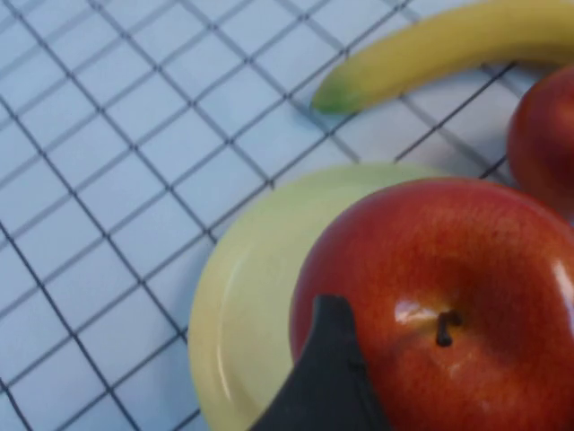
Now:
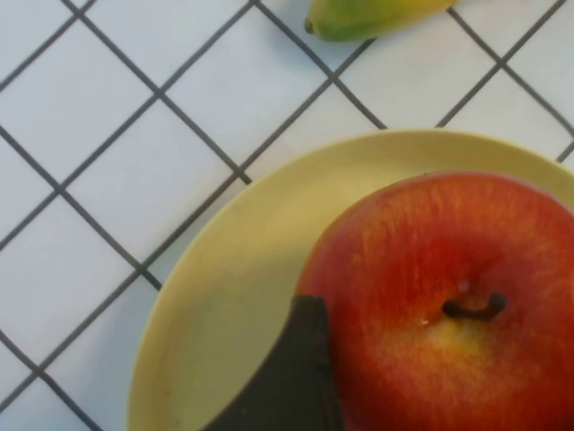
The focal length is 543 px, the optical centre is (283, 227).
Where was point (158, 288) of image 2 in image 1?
[215, 243]
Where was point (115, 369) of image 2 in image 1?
[183, 290]
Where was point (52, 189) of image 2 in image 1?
[164, 188]
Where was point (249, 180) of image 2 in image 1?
[273, 187]
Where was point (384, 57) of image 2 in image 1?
[360, 123]
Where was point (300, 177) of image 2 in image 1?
[298, 182]
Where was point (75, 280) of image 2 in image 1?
[169, 238]
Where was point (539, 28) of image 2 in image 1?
[461, 108]
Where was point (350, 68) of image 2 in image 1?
[339, 129]
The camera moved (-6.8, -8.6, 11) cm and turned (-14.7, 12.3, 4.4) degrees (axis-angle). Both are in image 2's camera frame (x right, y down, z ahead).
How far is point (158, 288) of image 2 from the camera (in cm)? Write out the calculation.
Match in image 1: (215, 243)
Lens distortion: small
Without the rotation = (215, 243) rotated by (14.7, -12.3, -4.4) degrees = (83, 109)
Parallax in y = 109 - 288 = -179 px
Pixels from centre = 109 - 227 = -118 px
Depth = (focal length * move down - pixels from centre * move ahead) / parallax = (543 * (-8.6) - (-118) * 11) / (-179) = (-4669.8 - (-1298)) / (-179) = -3371.8 / (-179) = 18.8 cm
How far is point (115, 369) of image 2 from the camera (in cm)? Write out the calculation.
Match in image 1: (183, 290)
Lens distortion: small
Without the rotation = (183, 290) rotated by (14.7, -12.3, -4.4) degrees = (55, 162)
Parallax in y = 162 - 369 = -207 px
Pixels from centre = 162 - 227 = -65 px
Depth = (focal length * move down - pixels from centre * move ahead) / parallax = (543 * (-8.6) - (-65) * 11) / (-207) = (-4669.8 - (-715)) / (-207) = -3954.8 / (-207) = 19.1 cm
